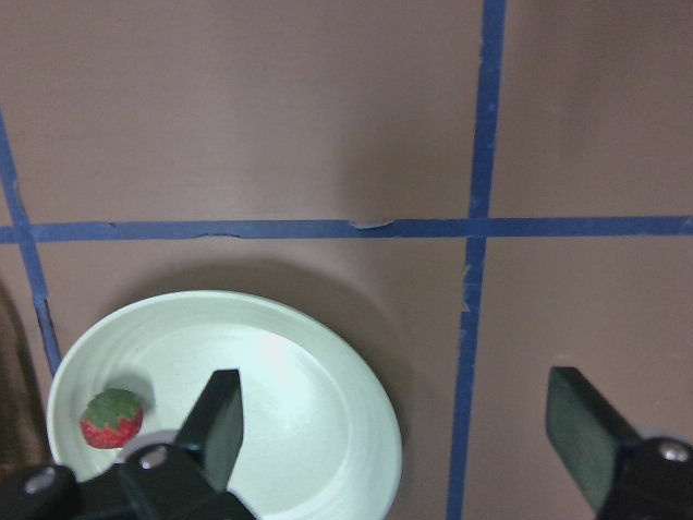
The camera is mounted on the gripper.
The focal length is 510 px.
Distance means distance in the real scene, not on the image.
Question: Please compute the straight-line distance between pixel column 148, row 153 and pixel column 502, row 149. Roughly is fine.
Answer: About 17 cm apart.

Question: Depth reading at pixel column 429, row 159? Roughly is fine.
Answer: 24 cm.

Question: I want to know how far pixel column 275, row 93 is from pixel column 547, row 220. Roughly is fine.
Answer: Estimated: 14 cm.

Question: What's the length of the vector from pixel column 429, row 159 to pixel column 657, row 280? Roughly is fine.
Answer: Estimated: 13 cm.

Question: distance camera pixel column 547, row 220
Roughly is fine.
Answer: Its depth is about 25 cm.

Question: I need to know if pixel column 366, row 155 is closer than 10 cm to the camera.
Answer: no

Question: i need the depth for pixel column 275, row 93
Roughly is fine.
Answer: Roughly 24 cm from the viewpoint.

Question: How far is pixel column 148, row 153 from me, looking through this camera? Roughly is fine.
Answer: Its depth is about 25 cm.

